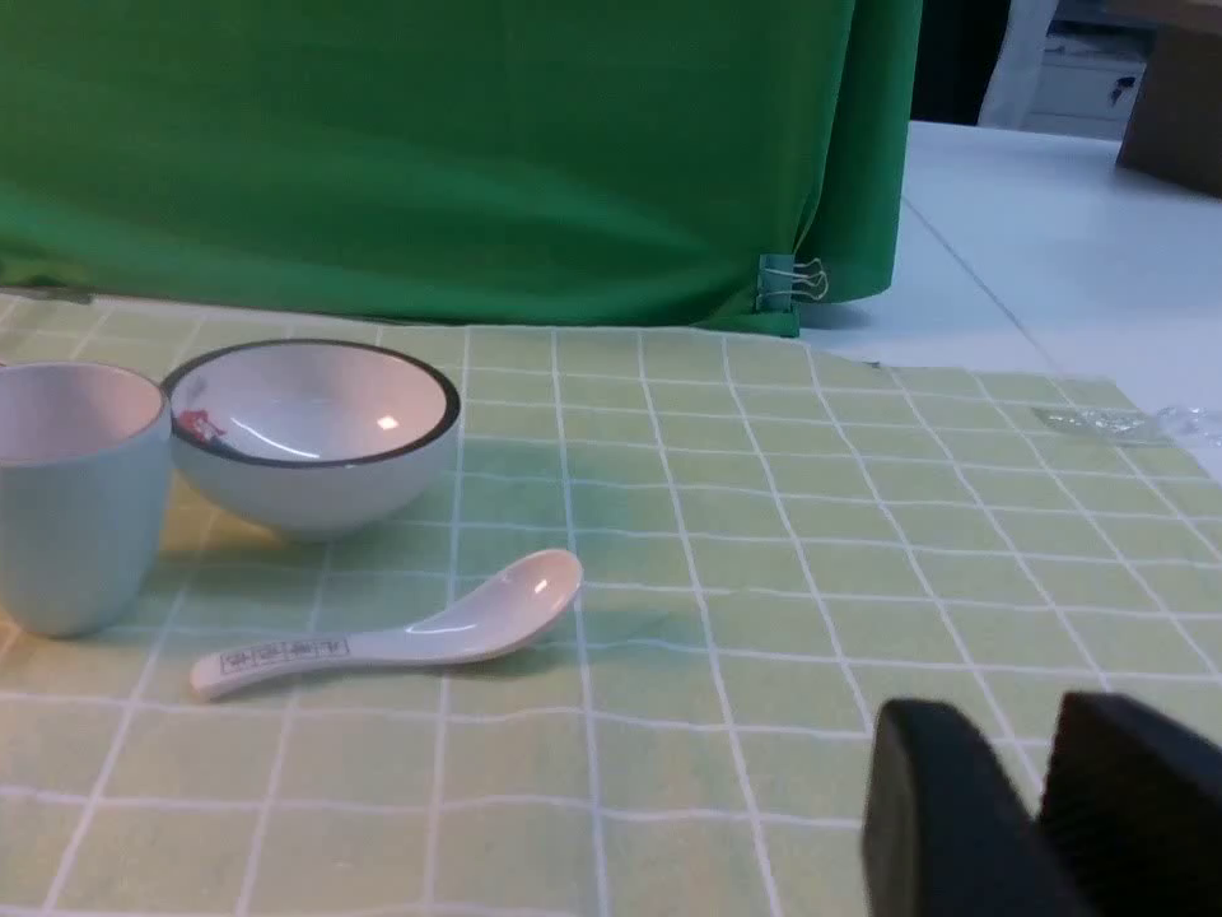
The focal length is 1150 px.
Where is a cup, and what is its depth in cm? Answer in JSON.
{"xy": [43, 489], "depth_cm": 32.4}
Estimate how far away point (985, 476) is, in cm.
50.1
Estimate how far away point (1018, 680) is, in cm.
37.6
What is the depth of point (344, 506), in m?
0.386
